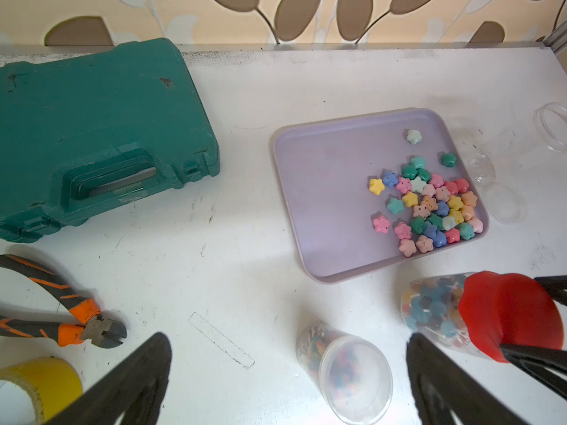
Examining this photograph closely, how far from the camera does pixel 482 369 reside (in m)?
0.31

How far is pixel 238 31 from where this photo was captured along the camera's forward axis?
0.41m

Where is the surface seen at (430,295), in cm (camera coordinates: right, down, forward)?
(15.9, 8.4, 25.2)

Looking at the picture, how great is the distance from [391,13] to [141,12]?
0.42 meters

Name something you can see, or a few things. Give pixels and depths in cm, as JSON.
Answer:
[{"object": "closed green case", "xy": [78, 128], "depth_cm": 27.2}, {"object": "lilac tray", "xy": [281, 176], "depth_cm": 34.6}]

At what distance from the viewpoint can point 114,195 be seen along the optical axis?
274 mm

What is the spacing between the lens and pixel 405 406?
0.28 m

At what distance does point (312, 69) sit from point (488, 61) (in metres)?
0.39

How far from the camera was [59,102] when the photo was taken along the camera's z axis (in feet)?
0.91

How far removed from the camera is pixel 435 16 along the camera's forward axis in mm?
451

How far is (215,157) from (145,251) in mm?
139

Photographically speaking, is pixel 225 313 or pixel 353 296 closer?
pixel 225 313

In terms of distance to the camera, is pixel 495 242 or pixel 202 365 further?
pixel 495 242

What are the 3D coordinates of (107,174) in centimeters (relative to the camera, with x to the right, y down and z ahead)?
(-20.8, -4.3, 28.6)

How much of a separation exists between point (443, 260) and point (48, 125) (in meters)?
0.53

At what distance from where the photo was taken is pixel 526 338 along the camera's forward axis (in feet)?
0.58

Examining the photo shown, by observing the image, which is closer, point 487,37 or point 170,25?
point 170,25

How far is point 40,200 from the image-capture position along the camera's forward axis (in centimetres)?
24.6
